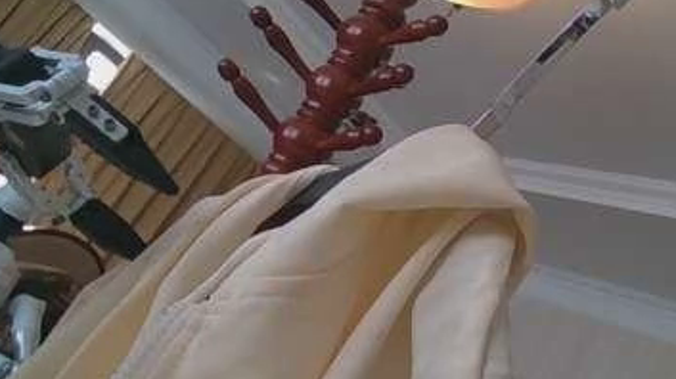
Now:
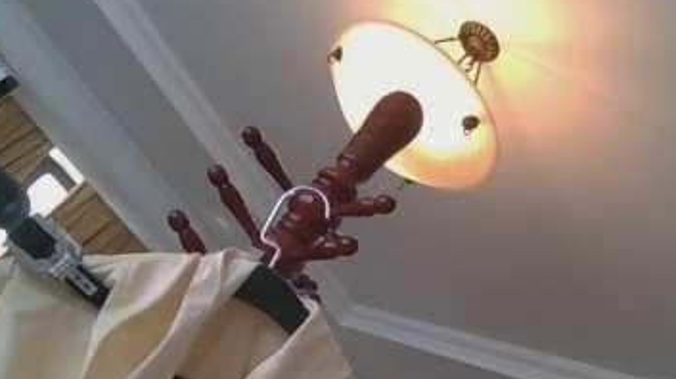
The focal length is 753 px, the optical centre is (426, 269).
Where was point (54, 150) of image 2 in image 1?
[96, 25]
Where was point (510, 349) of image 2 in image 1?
[578, 172]
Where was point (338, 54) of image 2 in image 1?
out of view
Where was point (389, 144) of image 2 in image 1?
out of view
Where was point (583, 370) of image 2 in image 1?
[655, 185]
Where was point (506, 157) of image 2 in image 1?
out of view
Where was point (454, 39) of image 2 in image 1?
out of view
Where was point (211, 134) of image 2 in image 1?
out of view
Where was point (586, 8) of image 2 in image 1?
out of view
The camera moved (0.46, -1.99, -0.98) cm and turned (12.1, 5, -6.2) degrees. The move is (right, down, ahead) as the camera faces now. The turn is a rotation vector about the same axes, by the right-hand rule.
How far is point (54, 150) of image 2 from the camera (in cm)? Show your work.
Same point in image 1: (96, 25)
Lens distortion: small
Without the rotation = (96, 25) rotated by (-12.1, -5, 6.2) degrees = (53, 149)
Disparity in x = 53 - 54 = -1 px, too small to triangulate
Depth by eye ≈ 489.5 cm
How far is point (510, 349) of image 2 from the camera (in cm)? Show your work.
Same point in image 1: (578, 172)
Lens distortion: small
Without the rotation = (578, 172) rotated by (-12.1, -5, 6.2) degrees = (511, 345)
Disparity in y = 345 - 349 = -4 px, too small to triangulate
Depth by eye ≈ 370.6 cm
